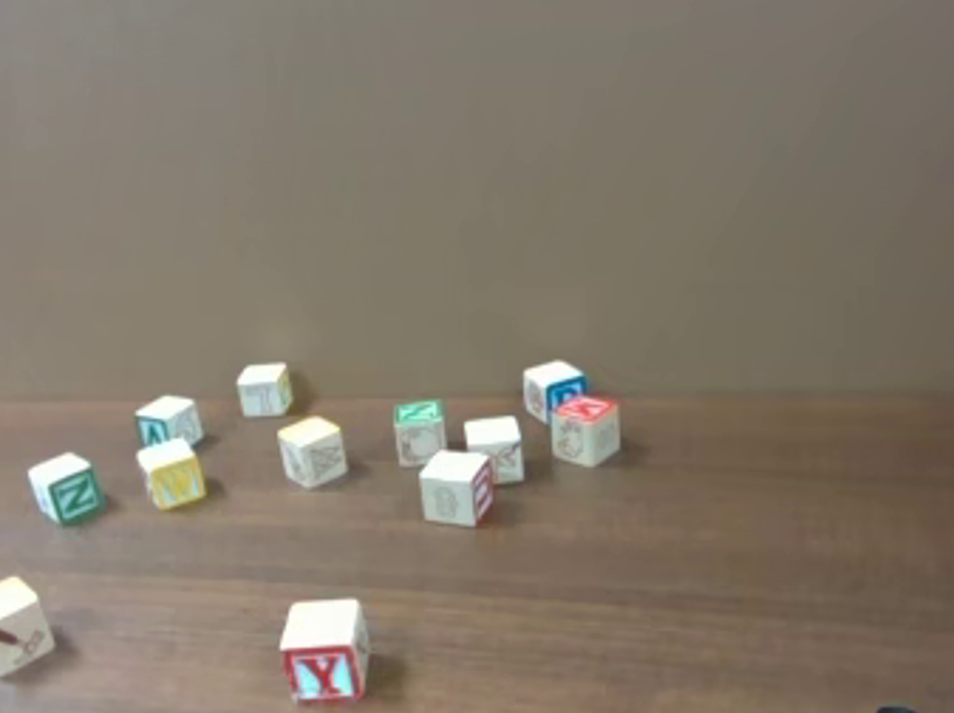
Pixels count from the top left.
the cube at pixel (326, 629) - width (cm): 3.6
